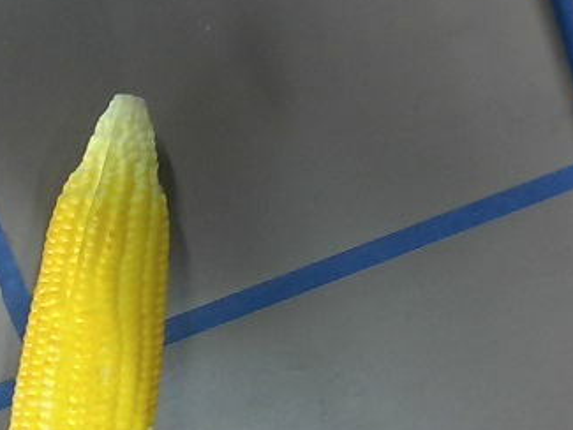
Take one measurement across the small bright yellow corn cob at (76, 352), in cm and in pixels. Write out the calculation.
Real size ≈ 4.4 cm
Endpoints: (26, 345), (158, 365)
Size in the image = sqrt((158 - 26)^2 + (365 - 345)^2) = 134 px
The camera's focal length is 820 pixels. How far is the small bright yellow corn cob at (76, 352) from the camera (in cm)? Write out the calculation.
Distance = focal length * real size / size in the image = 820 * 4.4 / 134 = 26.9 cm
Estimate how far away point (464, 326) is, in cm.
31.3
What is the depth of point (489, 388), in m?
0.32
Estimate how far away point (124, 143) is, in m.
0.27
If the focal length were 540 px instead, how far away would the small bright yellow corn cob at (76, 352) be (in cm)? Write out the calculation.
Distance = focal length * real size / size in the image = 540 * 4.4 / 134 = 17.7 cm
